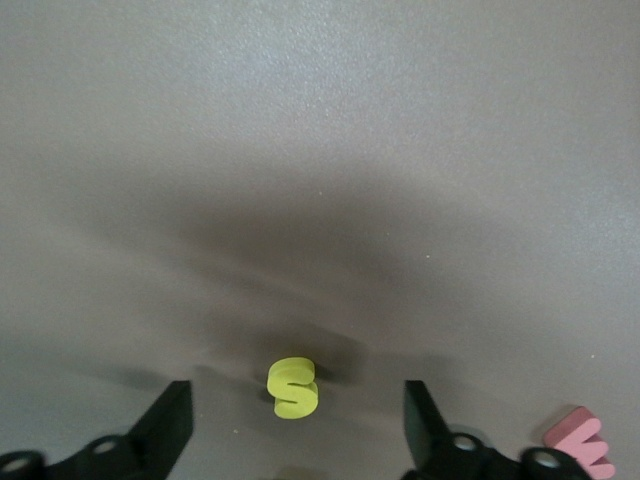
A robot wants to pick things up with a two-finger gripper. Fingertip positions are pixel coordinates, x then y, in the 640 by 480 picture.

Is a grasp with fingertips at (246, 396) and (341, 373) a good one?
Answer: Yes

